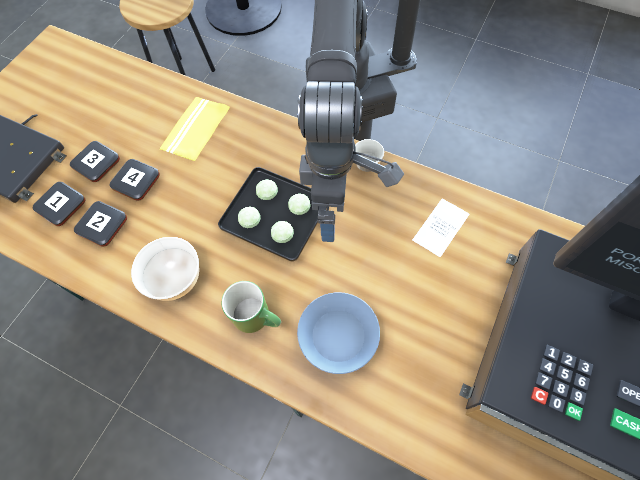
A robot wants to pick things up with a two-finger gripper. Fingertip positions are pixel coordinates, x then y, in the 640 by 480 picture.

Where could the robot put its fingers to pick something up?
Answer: [[233, 330], [270, 305]]

